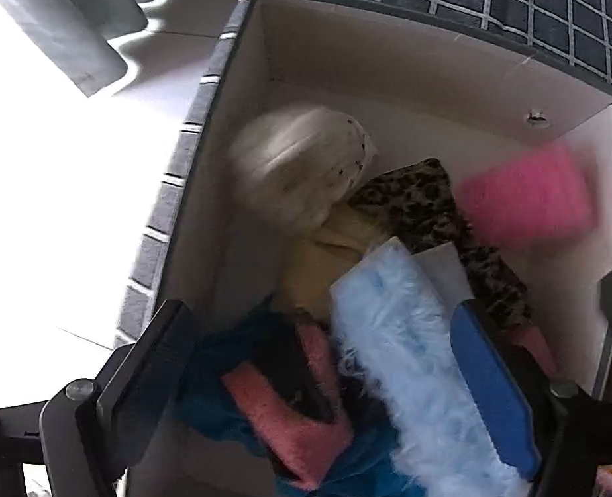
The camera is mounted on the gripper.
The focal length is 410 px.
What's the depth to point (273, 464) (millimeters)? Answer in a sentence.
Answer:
Its depth is about 174 millimetres.
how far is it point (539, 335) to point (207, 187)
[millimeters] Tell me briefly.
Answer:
Best guess: 178 millimetres.
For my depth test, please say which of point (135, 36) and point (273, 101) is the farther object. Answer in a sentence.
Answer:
I think point (135, 36).
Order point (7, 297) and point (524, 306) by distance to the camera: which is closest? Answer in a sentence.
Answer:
The nearer one is point (524, 306).
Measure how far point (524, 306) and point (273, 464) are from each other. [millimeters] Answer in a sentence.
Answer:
It's about 145 millimetres.
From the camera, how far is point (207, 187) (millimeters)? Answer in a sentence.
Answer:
Point (207, 187) sits about 180 millimetres away.
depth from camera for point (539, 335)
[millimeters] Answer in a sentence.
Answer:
I'd say 179 millimetres.
